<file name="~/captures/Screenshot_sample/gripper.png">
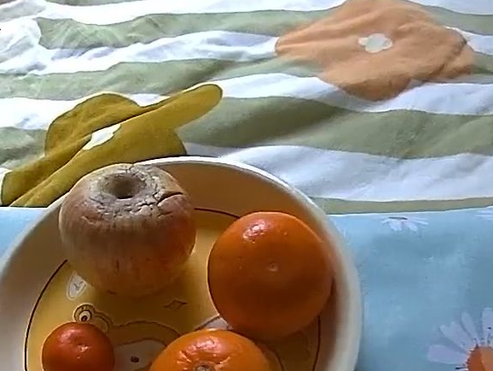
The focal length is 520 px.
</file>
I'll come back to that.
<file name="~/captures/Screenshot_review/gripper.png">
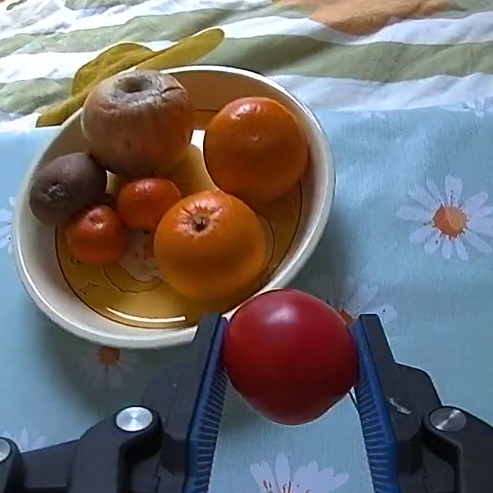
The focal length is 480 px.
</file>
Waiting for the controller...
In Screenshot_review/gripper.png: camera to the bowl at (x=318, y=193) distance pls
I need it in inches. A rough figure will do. approx. 10 inches
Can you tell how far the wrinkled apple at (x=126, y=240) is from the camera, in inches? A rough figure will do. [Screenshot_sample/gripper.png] approx. 10 inches
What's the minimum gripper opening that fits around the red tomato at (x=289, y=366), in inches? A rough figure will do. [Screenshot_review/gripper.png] approx. 1 inch
